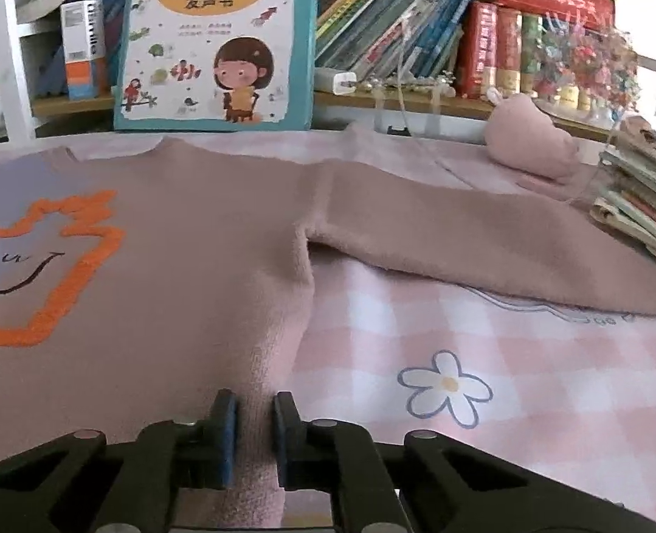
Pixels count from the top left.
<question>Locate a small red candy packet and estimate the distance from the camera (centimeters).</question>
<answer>I don't see a small red candy packet.</answer>
<question>How far is the point at 456,130 from me, looking through this camera? Reply in plain English.</question>
<answer>Along the camera's viewing axis, the point at 456,130 is 54.4 cm out.</answer>
<question>Could you check which is nearer to the camera, the point at 6,195 or the point at 440,0? Reply in plain English.</question>
<answer>Of the point at 6,195 and the point at 440,0, the camera is closer to the point at 6,195.</answer>
